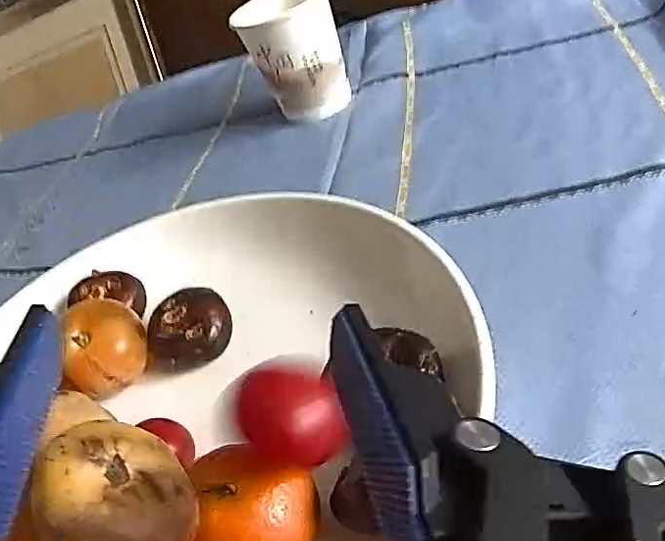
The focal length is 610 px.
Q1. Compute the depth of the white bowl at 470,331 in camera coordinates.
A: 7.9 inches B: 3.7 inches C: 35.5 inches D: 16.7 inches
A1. A

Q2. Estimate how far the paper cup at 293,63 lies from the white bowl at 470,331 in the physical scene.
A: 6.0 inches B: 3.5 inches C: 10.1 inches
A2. C

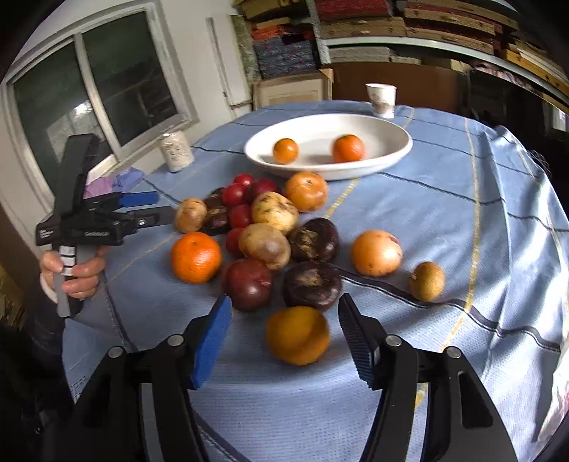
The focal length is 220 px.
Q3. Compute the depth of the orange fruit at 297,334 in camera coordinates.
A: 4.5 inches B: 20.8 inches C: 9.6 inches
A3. A

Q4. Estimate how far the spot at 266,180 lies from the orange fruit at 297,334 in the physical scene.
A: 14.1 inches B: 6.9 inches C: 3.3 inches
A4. B

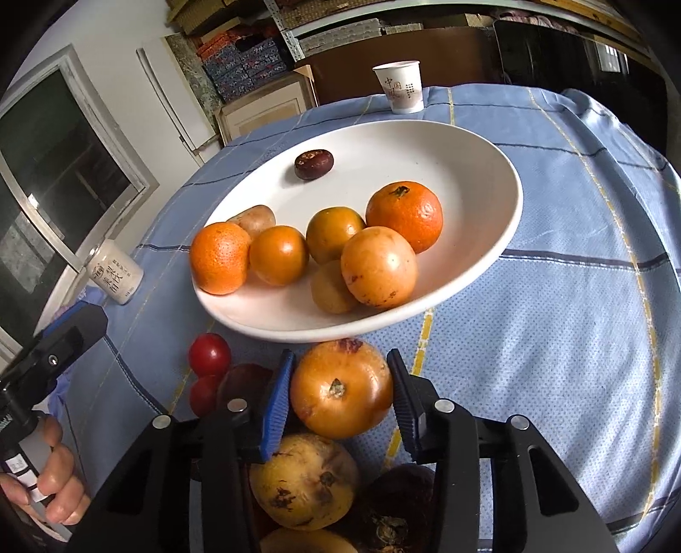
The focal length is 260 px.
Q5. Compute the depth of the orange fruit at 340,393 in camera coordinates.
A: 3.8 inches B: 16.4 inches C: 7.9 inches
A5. A

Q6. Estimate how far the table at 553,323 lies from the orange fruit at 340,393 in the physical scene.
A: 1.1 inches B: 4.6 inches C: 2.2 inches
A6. B

